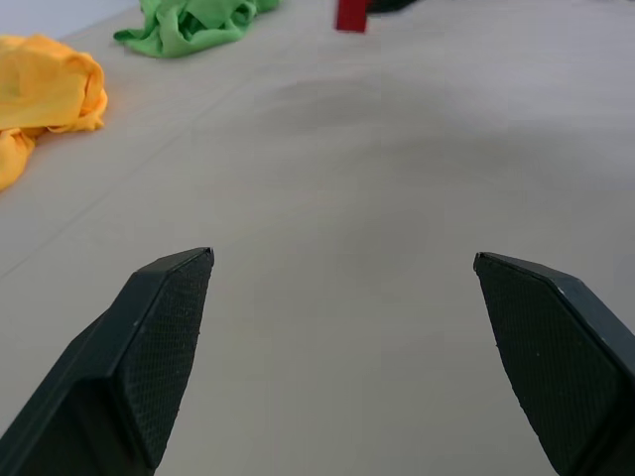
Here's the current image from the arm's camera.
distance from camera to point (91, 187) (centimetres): 32
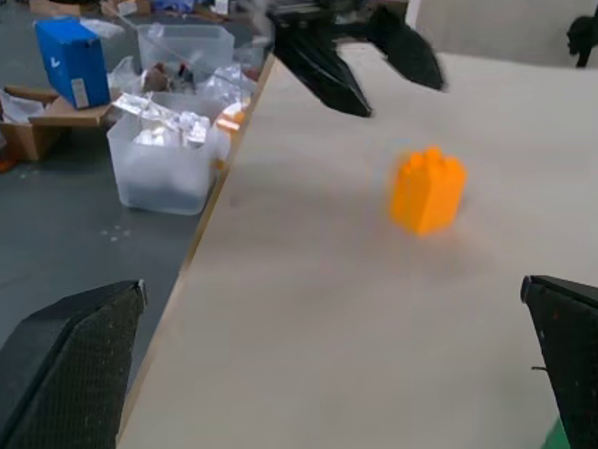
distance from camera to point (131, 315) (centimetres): 10
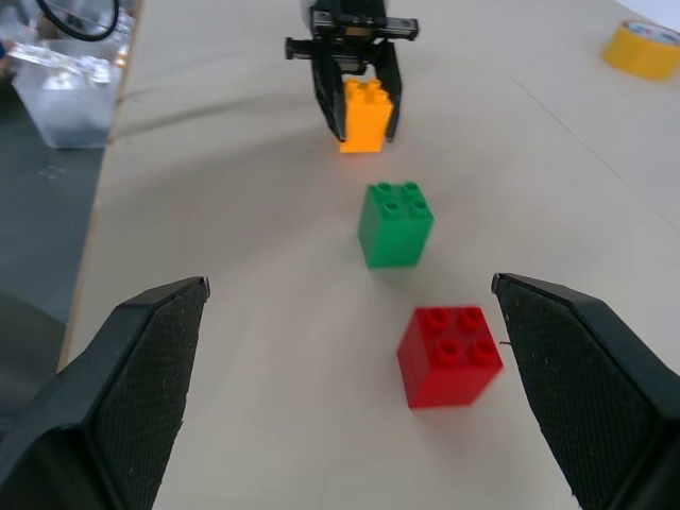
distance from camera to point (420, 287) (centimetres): 25
